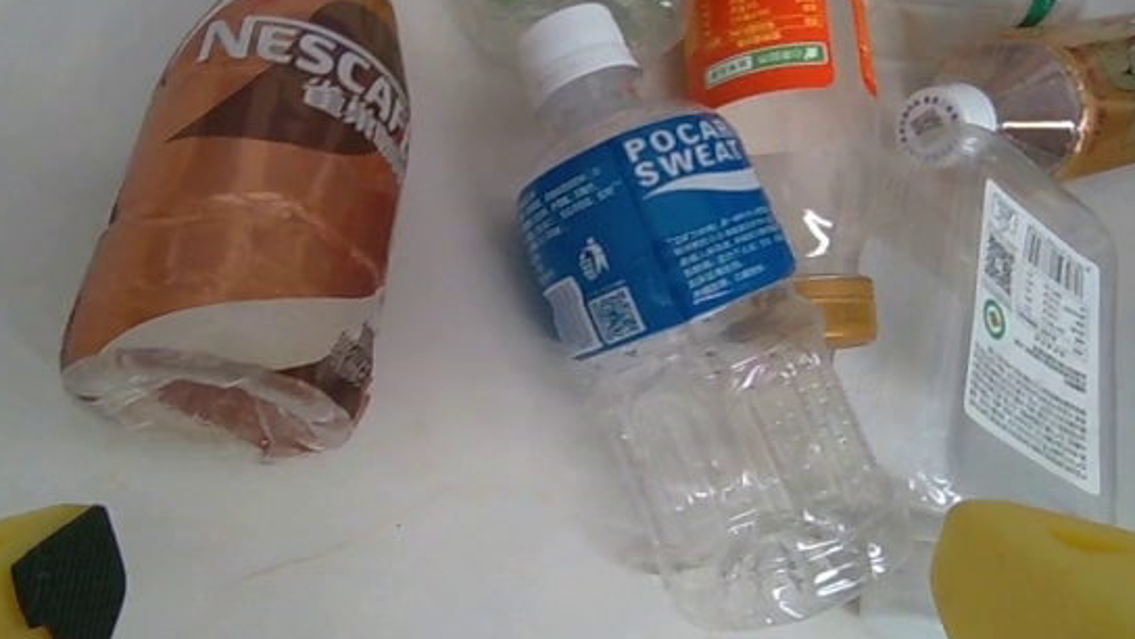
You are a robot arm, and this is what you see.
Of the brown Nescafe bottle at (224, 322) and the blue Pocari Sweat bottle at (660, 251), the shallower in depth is the brown Nescafe bottle.
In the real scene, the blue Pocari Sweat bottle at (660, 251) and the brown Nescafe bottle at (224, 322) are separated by 10 cm, point to point.
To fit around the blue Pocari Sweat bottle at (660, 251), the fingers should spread 6 cm.
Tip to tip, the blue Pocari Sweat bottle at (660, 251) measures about 16 cm.
